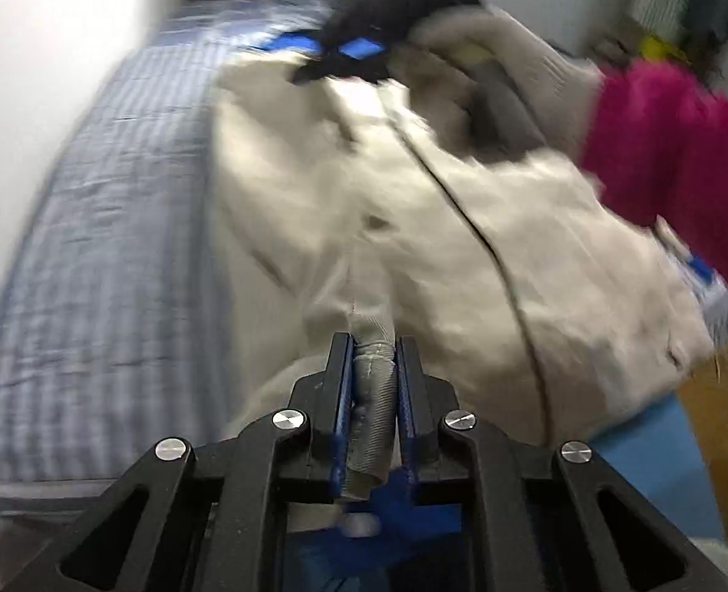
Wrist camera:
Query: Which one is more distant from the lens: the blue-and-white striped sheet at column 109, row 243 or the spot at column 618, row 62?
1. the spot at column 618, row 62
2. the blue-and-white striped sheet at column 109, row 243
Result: 1
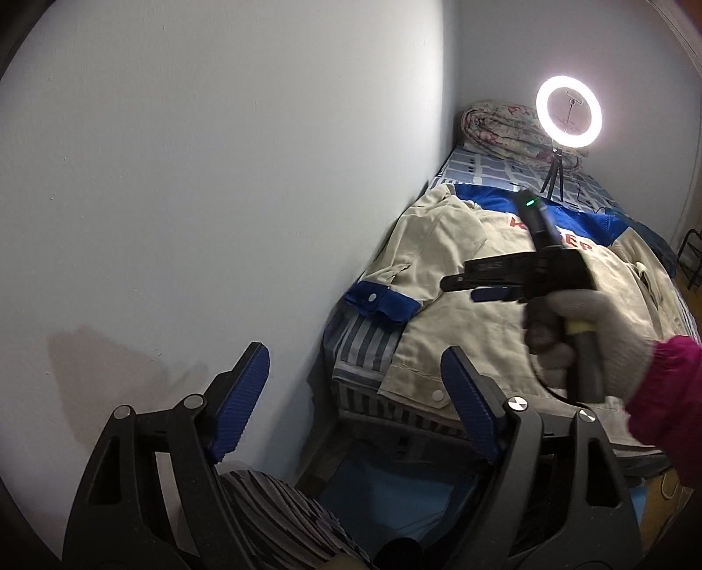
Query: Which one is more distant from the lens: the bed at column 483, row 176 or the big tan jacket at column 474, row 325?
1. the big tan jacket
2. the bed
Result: 2
